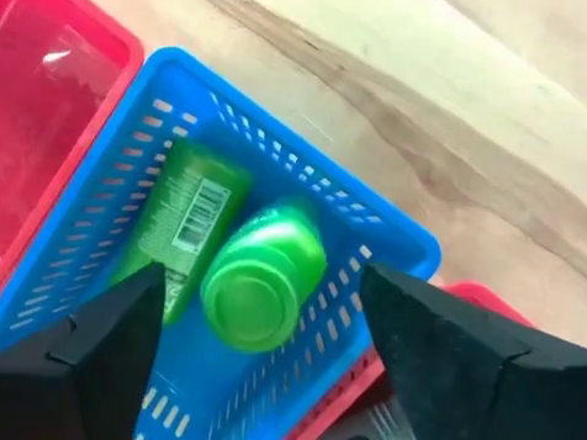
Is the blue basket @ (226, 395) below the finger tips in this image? yes
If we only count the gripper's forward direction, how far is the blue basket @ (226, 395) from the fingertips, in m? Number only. 0.060
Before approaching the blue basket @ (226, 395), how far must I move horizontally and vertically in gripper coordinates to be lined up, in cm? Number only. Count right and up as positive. [-1.5, -9.8]
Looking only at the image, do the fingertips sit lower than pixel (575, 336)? no
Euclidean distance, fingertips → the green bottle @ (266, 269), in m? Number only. 0.006
